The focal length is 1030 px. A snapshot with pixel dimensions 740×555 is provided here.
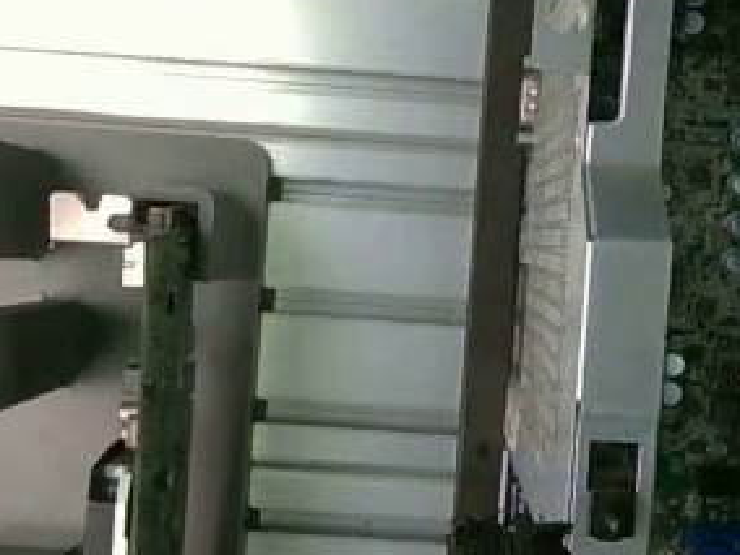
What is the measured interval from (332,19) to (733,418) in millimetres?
197

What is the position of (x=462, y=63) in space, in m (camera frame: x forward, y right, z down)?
(0.360, 0.033, -0.076)

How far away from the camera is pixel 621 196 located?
0.205 m

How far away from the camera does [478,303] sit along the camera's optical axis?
1.148 ft

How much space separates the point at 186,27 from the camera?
36.8 cm

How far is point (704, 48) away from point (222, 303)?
0.619ft

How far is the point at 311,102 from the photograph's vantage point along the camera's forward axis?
36.6 cm

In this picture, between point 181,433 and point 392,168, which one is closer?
point 181,433

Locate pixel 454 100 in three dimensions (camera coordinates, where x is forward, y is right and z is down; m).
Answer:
(0.361, 0.030, -0.063)

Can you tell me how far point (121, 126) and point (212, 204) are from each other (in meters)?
0.066

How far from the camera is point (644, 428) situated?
0.199 m

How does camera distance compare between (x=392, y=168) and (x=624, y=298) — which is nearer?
(x=624, y=298)

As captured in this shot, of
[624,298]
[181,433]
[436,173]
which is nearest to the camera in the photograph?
[624,298]

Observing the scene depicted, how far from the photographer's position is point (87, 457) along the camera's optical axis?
373mm

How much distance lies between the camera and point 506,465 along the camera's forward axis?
1.151ft

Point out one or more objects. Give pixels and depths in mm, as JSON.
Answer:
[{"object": "gpu", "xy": [160, 428], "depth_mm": 307}]

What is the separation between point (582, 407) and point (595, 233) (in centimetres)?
3.4

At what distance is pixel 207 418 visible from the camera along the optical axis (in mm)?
370
